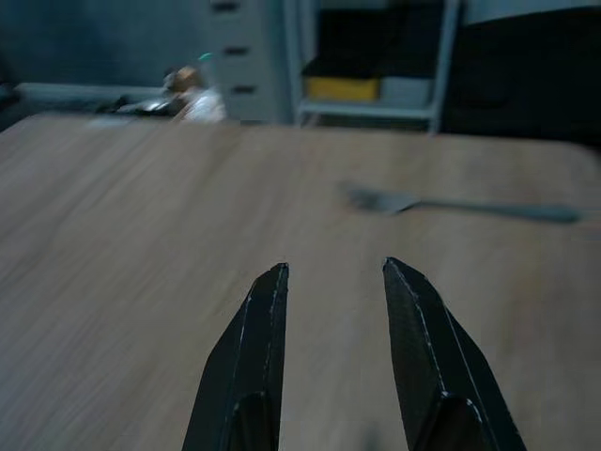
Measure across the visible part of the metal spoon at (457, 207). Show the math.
Real size ≈ 16.2 cm
Opposite edges: (345, 195), (576, 220)
Size in pixels = sqrt((576 - 345)^2 + (220 - 195)^2) = 232 px
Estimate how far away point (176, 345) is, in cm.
22.7
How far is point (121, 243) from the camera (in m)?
0.29
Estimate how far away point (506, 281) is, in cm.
23.3
